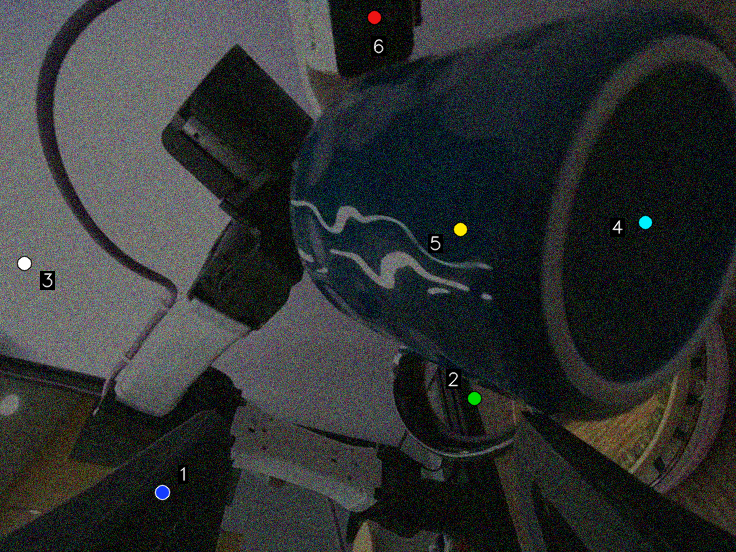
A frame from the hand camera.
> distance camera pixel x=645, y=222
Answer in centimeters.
9.0cm
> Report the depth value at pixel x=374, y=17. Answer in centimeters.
17.8cm
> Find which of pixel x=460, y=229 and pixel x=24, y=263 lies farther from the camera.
Pixel x=24, y=263
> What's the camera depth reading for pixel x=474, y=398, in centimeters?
68.3cm
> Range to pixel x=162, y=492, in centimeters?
6.6cm
